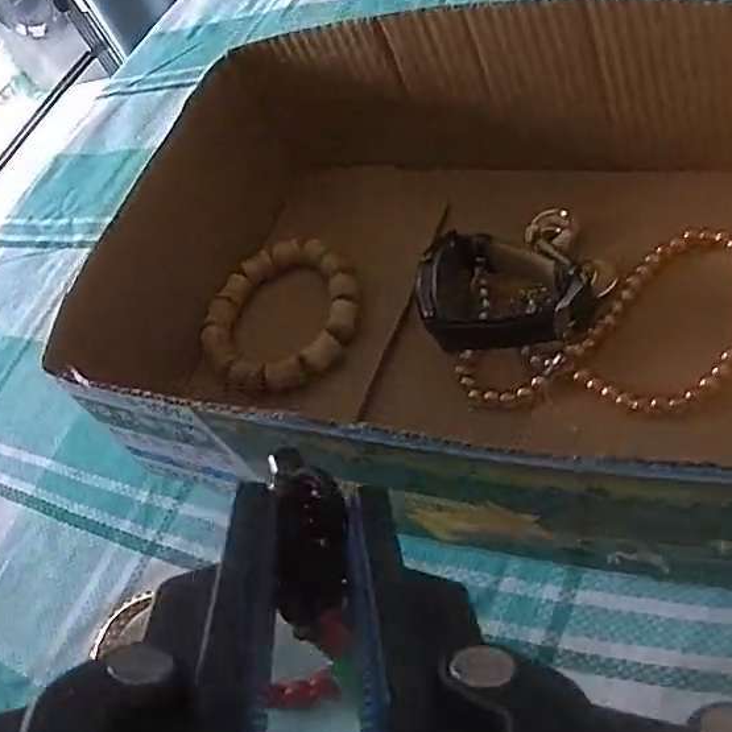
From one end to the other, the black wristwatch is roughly 2.8 in.
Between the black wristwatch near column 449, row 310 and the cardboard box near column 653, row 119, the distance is 5.1 in.
